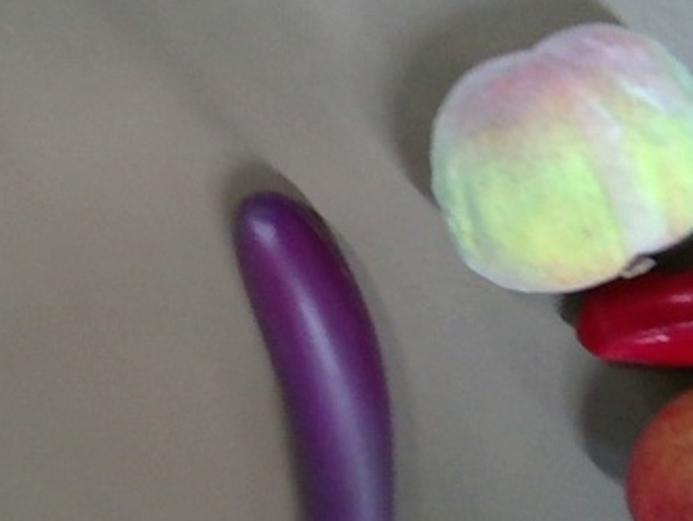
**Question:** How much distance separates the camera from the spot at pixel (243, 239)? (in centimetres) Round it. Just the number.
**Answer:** 29

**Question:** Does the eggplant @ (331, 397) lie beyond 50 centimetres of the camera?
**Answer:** nope

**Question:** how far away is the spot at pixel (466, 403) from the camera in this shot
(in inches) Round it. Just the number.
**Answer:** 13

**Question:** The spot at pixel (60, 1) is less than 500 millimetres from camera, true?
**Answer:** yep

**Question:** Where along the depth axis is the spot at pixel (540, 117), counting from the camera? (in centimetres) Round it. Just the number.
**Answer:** 22

